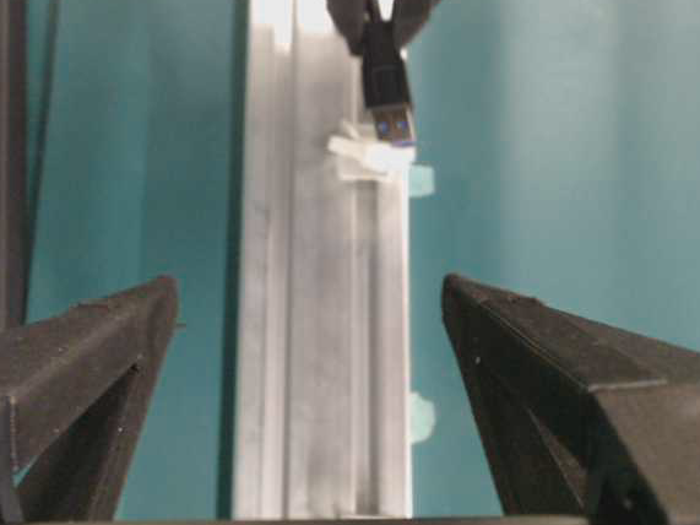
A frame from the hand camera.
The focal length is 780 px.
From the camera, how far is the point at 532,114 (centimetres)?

31.5

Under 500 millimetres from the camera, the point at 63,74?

Yes

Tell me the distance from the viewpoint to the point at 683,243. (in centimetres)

30.4

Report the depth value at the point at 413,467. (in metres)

0.285

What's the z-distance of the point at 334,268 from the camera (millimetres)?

285

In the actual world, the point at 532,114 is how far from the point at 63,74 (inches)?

7.6

